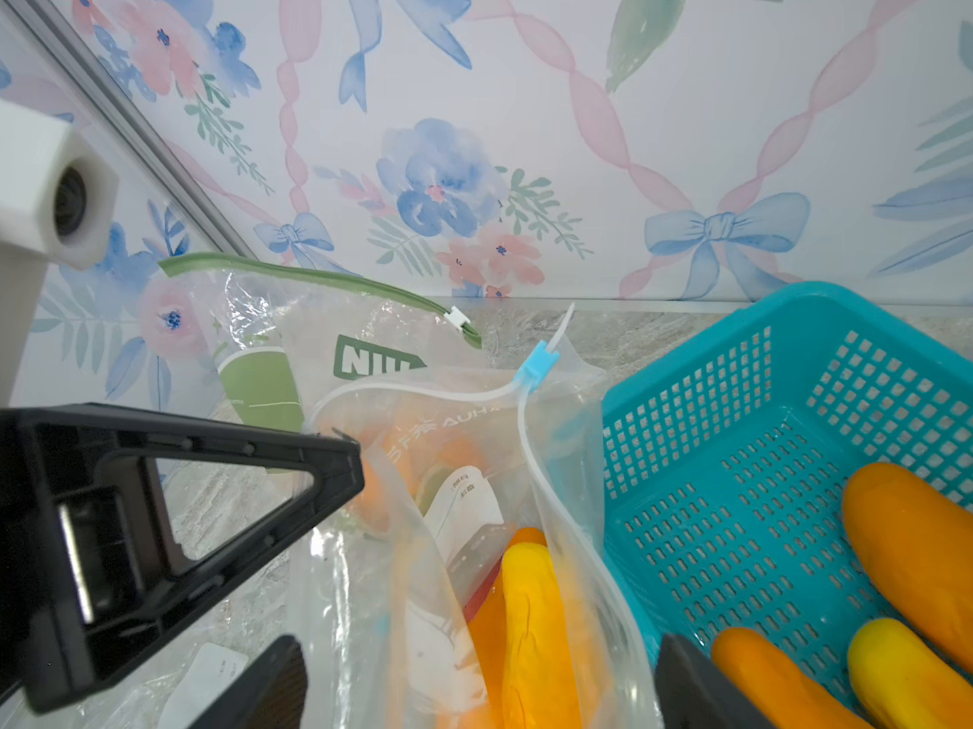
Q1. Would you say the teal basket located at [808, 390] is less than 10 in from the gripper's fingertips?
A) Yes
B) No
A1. B)

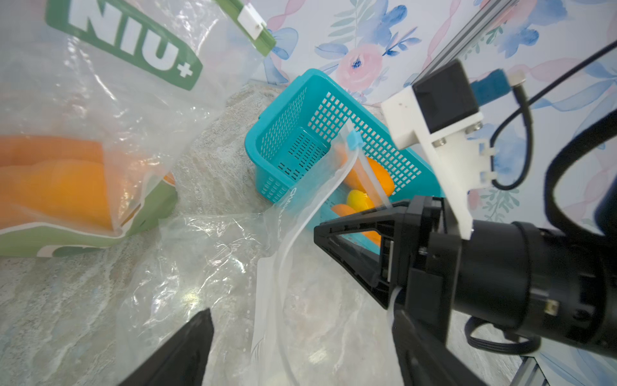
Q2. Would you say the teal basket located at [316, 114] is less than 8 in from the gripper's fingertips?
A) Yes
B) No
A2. B)

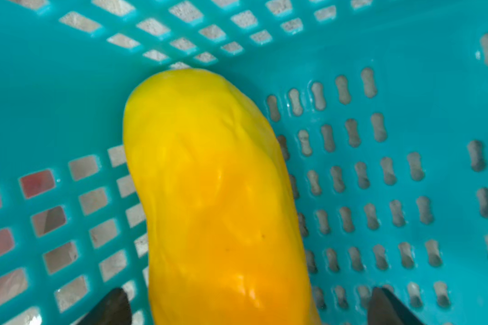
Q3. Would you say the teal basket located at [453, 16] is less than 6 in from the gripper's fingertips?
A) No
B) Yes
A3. B)

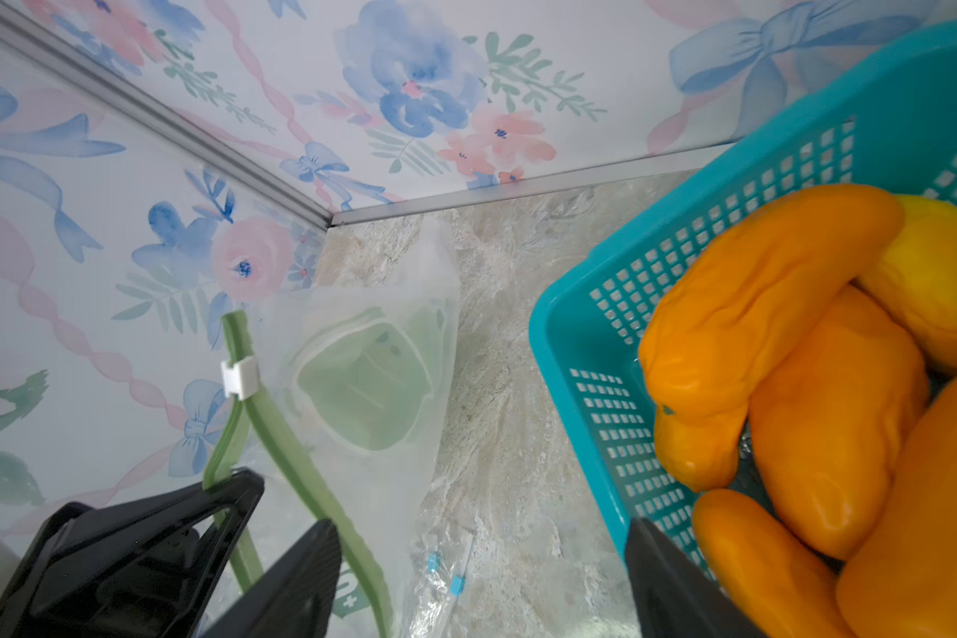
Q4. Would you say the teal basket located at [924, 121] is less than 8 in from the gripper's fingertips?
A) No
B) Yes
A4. A)

